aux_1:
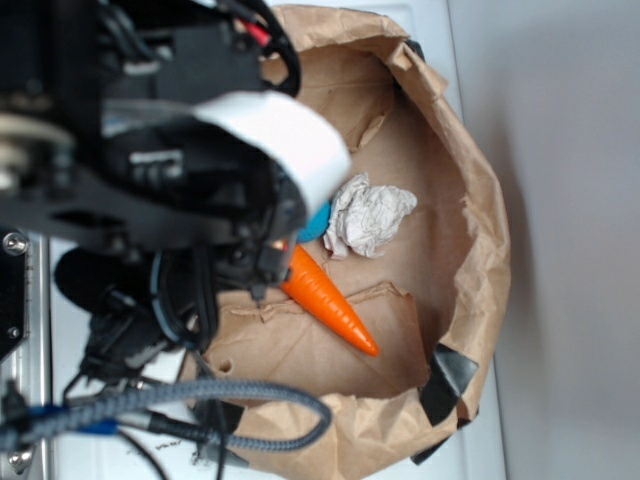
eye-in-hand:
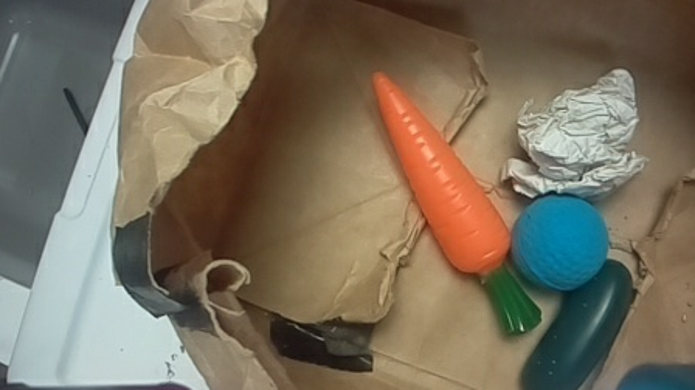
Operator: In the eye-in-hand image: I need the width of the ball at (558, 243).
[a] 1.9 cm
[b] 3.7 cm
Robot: b
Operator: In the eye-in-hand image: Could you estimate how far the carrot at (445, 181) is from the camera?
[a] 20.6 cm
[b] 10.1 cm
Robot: a
